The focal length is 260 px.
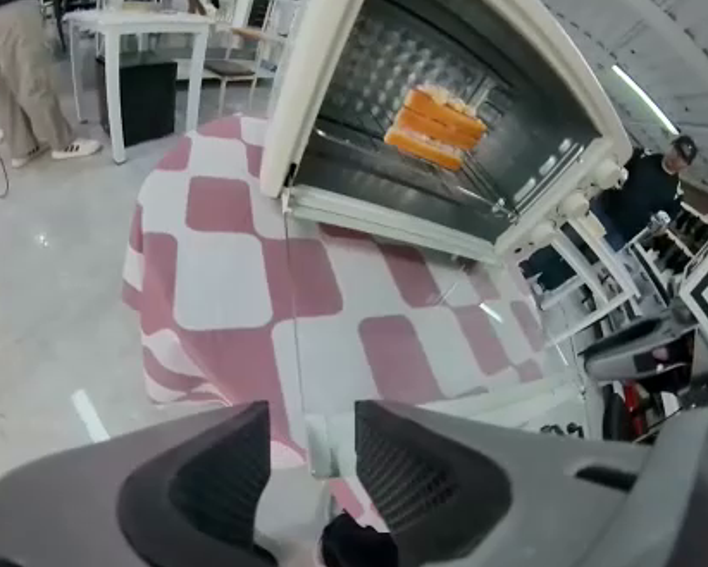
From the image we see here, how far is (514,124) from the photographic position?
0.349 metres

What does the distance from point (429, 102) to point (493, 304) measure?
0.274 meters

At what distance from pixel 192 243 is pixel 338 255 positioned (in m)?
0.138

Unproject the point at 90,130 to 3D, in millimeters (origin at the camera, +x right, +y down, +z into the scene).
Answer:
(-1689, -1028, 1013)

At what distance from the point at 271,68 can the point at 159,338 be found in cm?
370.4

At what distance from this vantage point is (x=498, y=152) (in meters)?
0.381

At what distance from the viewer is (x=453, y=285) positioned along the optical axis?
0.333 m

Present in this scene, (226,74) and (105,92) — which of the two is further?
(226,74)

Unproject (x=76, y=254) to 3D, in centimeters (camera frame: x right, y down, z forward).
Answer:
(-108.7, -11.3, 67.7)

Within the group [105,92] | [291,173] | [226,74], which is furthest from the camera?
[226,74]

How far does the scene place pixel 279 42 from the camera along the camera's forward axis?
7.530 feet

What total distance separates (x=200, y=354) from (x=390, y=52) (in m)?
0.478

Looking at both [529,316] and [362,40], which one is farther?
[529,316]

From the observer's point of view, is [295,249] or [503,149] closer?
[295,249]

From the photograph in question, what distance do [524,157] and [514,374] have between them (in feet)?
1.002

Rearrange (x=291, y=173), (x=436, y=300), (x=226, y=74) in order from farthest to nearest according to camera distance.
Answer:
(x=226, y=74), (x=436, y=300), (x=291, y=173)

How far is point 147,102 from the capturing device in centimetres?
101.2

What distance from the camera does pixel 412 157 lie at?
27.5cm

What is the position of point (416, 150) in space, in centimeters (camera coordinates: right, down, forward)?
(7.2, -14.6, 26.8)

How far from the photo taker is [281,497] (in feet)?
2.126

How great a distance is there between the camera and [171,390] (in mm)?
228

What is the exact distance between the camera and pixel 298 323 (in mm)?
196

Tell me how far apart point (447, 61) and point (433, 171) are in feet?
0.799
